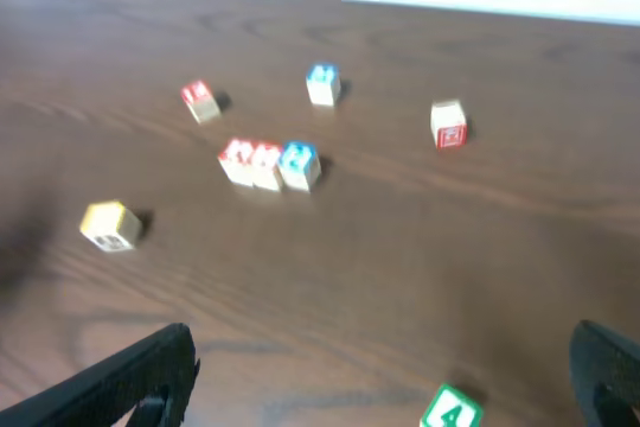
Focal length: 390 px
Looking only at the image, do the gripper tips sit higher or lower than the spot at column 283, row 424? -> In the image, the gripper tips appear higher than the spot at column 283, row 424.
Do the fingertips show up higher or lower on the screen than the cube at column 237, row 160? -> In the picture, the fingertips appear lower than the cube at column 237, row 160.
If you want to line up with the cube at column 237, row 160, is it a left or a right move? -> Left, as far as I can tell.
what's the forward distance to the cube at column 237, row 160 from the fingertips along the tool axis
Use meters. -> Roughly 0.291 m ahead of the tips.
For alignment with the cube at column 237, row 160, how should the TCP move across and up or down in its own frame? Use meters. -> Move 0.137 m left and 0.040 m down.
